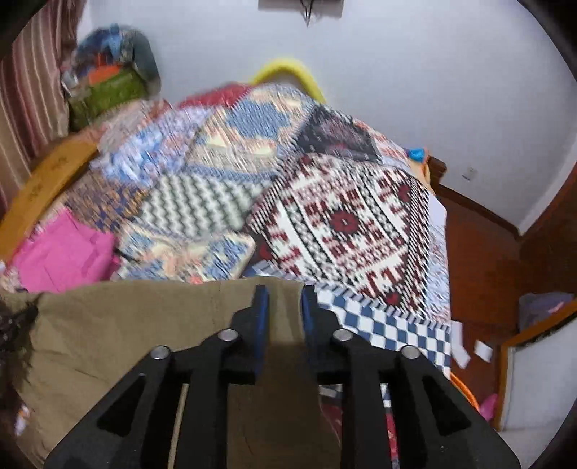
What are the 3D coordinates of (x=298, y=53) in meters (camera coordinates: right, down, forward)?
(0.079, -0.948, 0.845)

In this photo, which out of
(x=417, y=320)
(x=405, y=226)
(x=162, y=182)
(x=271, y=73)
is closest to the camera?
(x=417, y=320)

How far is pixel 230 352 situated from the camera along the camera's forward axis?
0.235 feet

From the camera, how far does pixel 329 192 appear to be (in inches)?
11.03

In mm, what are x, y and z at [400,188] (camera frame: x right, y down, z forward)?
(176, -75, 294)

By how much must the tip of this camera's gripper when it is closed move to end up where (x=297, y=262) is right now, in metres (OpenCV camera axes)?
(0.014, -0.013, 0.100)

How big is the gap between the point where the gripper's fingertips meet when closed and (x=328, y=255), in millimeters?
118

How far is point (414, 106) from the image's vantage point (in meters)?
0.889

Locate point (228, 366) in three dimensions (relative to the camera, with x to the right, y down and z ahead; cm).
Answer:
(-1.8, 4.3, 6.6)

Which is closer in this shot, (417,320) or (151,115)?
(417,320)

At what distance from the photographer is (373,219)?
0.267 metres

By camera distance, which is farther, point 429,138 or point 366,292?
point 429,138

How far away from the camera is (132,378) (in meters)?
0.051

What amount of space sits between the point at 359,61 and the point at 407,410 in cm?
125.2

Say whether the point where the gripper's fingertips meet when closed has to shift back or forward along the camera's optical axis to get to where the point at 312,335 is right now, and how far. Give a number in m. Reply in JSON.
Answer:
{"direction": "back", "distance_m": 0.046}

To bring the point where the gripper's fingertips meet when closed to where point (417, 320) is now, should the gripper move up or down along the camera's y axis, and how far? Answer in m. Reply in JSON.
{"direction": "down", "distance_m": 0.052}

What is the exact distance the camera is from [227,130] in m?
0.362

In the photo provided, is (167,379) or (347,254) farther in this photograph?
(347,254)

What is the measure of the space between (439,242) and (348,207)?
0.156 meters

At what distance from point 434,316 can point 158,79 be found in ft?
5.763

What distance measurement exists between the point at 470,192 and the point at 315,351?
1750 millimetres

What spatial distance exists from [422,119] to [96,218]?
1.427 metres

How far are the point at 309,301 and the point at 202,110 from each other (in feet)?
1.478

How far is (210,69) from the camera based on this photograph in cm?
98.4

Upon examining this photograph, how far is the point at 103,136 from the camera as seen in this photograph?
0.541m

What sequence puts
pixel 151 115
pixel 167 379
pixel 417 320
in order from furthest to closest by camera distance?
pixel 151 115, pixel 417 320, pixel 167 379

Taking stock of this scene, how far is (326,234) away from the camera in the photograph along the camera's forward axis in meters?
0.251
